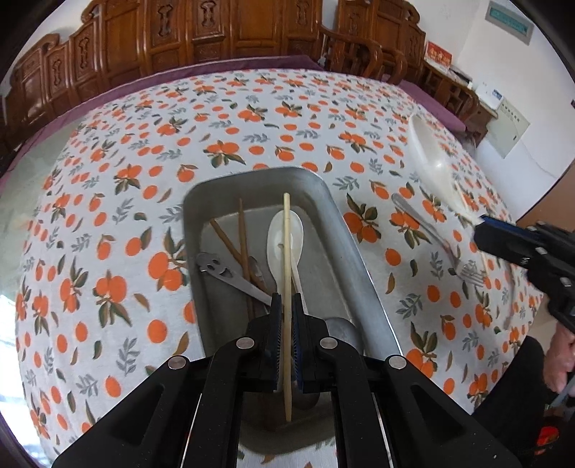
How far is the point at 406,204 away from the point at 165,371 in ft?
1.009

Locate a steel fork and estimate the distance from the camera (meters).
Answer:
[435, 238], 0.248 meters

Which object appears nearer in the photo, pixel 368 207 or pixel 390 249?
pixel 390 249

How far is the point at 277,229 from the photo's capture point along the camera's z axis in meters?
0.196

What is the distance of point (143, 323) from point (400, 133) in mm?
518

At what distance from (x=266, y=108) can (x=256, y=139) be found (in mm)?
105

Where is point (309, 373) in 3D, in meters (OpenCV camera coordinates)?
(0.008, 0.046, 0.069)

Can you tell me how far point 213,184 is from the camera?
179mm

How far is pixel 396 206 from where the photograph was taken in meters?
0.262

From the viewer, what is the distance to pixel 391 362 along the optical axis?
6.6 centimetres

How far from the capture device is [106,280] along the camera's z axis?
0.170 m

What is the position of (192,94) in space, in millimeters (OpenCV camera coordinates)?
(-200, -317, 355)

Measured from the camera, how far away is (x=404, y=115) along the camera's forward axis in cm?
42.8

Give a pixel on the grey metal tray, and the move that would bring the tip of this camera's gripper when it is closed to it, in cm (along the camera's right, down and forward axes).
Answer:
[338,220], offset (4.2, -5.5, 4.6)

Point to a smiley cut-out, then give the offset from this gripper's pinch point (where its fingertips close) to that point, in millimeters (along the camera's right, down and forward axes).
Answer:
(223, 270), offset (-52, -14, 45)

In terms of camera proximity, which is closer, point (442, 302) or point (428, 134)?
point (428, 134)

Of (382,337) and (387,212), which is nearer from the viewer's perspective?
(382,337)

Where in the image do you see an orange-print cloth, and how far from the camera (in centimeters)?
(144, 173), 23.9 centimeters

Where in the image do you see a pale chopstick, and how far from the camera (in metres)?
(286, 252), 0.181 metres

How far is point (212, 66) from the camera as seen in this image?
2.367 feet

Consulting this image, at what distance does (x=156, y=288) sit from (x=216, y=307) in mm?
63

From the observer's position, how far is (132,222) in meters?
0.205
